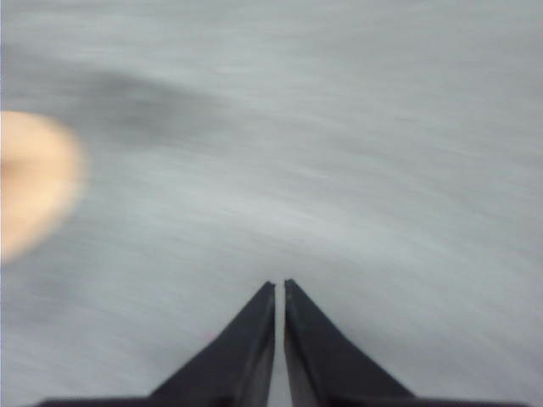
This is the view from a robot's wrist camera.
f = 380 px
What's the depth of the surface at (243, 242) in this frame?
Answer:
about 28.2 centimetres
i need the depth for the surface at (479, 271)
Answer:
about 27.9 centimetres
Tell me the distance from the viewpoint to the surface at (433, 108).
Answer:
about 37.2 centimetres
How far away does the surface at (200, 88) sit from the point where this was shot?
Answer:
about 37.1 centimetres
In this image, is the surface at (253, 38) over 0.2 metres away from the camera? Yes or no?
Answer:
yes
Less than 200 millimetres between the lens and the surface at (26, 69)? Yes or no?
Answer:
no
